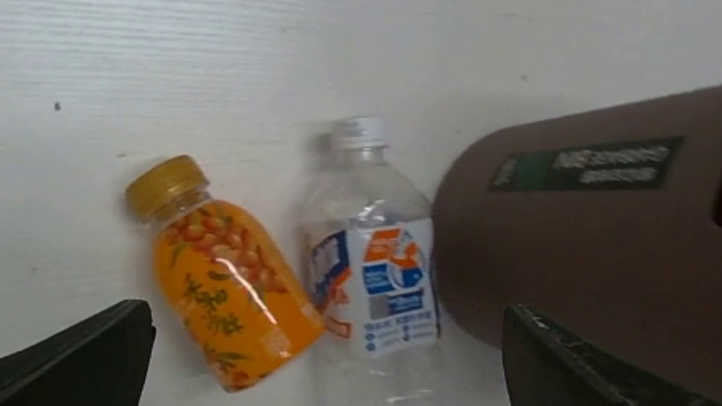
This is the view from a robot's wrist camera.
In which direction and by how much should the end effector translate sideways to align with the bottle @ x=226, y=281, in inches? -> In the left-right direction, the bottle @ x=226, y=281 is displaced from the claw by 2.0 inches to the left.
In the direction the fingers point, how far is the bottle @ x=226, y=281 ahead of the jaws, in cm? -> The bottle @ x=226, y=281 lies ahead of the gripper tips, along the gripper axis, by 9.6 centimeters.
